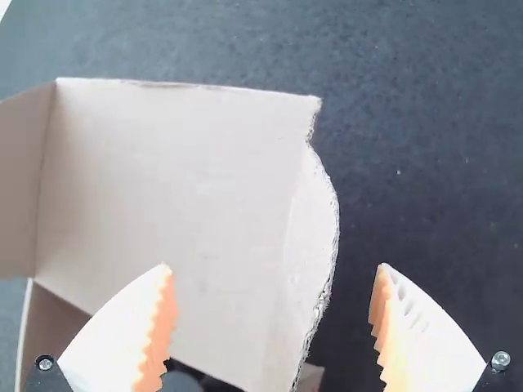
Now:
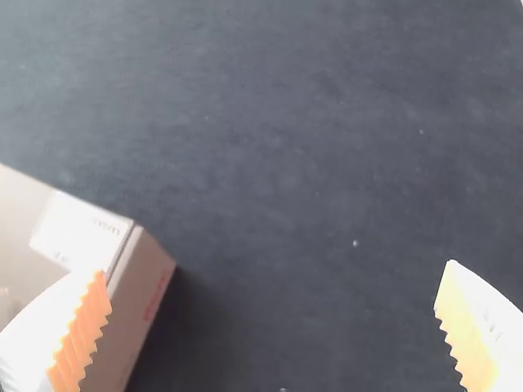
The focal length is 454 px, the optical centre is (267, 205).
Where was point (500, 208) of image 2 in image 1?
out of view
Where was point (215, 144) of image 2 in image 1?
[407, 217]
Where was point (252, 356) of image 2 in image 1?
out of view
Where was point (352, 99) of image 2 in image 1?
out of view
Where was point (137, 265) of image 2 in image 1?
out of view
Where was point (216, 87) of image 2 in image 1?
[410, 116]
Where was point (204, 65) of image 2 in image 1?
[392, 73]
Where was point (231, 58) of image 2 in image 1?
[431, 67]
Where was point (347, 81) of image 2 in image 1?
out of view
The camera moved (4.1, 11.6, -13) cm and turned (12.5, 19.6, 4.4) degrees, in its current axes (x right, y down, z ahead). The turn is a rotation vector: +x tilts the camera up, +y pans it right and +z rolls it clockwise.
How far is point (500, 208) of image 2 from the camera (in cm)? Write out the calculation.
Match in image 1: out of view, so can't triangulate
Depth by eye ≈ 35.5 cm
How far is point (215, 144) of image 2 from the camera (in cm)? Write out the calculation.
Match in image 1: (407, 217)
Lens distortion: too large to triangulate
Depth by eye ≈ 39.7 cm
